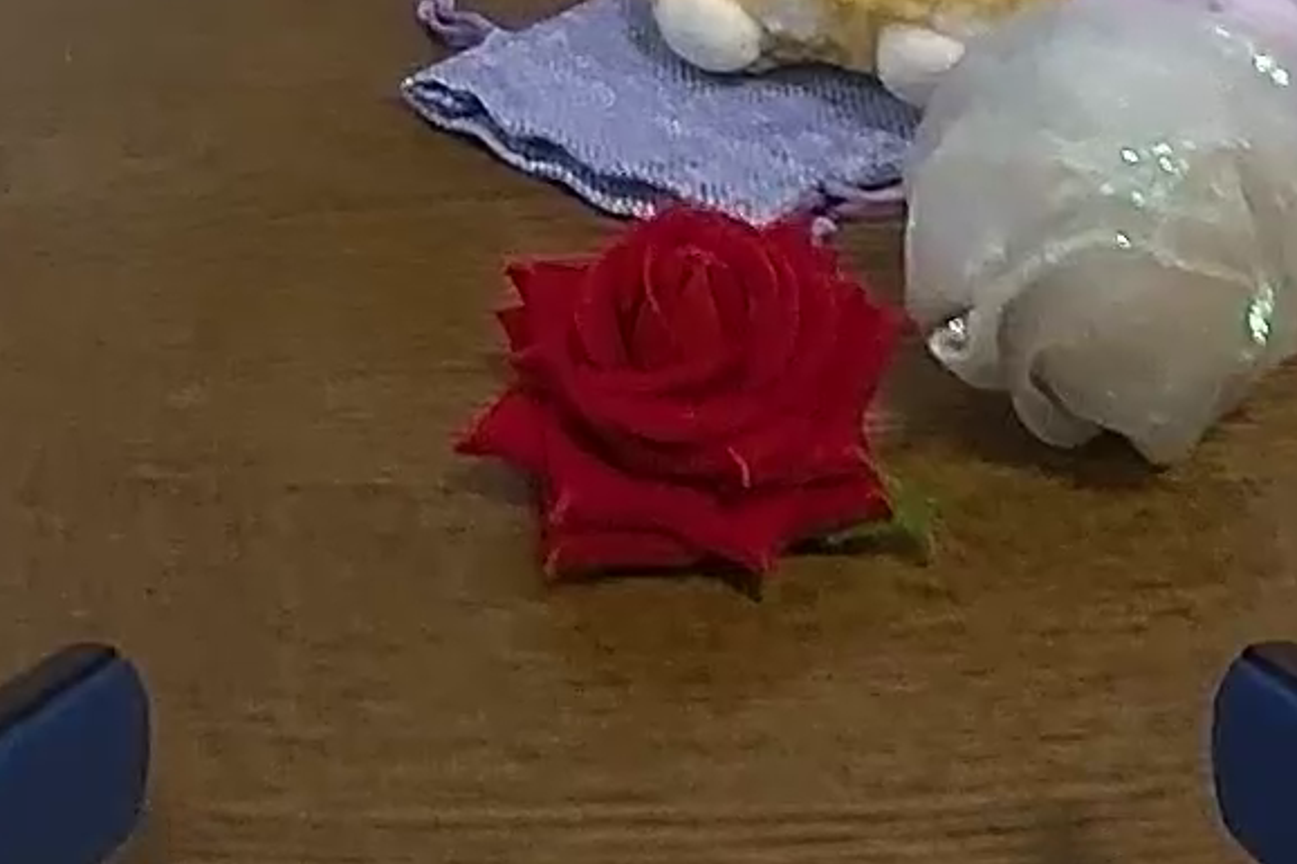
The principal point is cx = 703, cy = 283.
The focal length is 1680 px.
Operator: how far is the blue knit pouch from the camera along each axis (x forward, y right, z up)? give three numbers in cm.
Robot: (32.6, -0.6, 2.8)
Operator: With axes x forward, y right, z up, give the vector in cm that goes from the camera to the red rose.
Robot: (21.5, 0.0, -1.9)
